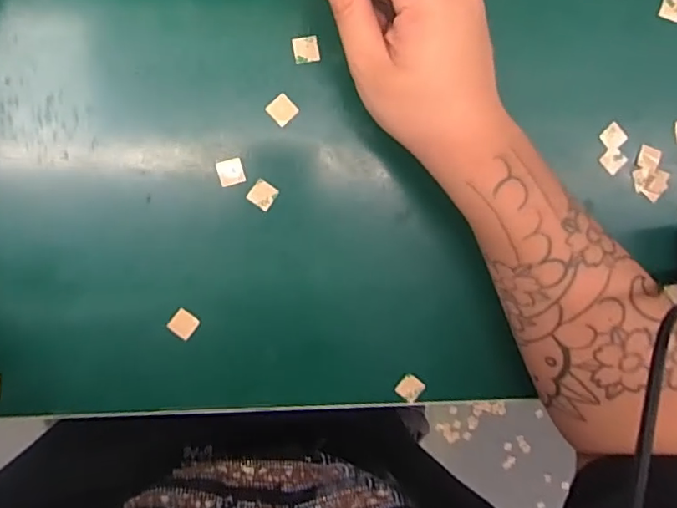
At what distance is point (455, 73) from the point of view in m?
0.27

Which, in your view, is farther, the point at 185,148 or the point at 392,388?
the point at 392,388

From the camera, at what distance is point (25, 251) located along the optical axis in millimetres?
332

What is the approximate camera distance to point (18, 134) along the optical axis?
1.049 ft

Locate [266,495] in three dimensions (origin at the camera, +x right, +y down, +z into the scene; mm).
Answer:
(-39, 128, 306)

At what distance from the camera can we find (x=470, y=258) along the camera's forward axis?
1.216 ft

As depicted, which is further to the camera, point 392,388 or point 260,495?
point 392,388

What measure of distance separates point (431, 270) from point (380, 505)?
147mm

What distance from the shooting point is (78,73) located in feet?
1.05

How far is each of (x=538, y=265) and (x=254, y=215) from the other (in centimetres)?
17.0

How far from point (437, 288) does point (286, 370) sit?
113 millimetres

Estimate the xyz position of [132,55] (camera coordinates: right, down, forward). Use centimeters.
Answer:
(-12.4, -11.9, 32.3)

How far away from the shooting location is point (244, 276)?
1.165ft

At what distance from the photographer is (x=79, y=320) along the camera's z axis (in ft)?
1.12

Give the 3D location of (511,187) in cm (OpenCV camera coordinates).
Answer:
(9.1, -3.6, 29.6)

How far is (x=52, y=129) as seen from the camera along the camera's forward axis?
32.1 cm

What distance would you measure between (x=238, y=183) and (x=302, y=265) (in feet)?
0.22

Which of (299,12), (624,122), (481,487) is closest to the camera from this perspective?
(299,12)

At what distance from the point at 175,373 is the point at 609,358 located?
25.6cm

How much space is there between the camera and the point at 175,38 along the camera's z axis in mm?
326

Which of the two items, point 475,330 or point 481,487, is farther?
point 481,487

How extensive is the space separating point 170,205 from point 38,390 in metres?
0.14

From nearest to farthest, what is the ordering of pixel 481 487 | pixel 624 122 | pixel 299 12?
pixel 299 12
pixel 624 122
pixel 481 487
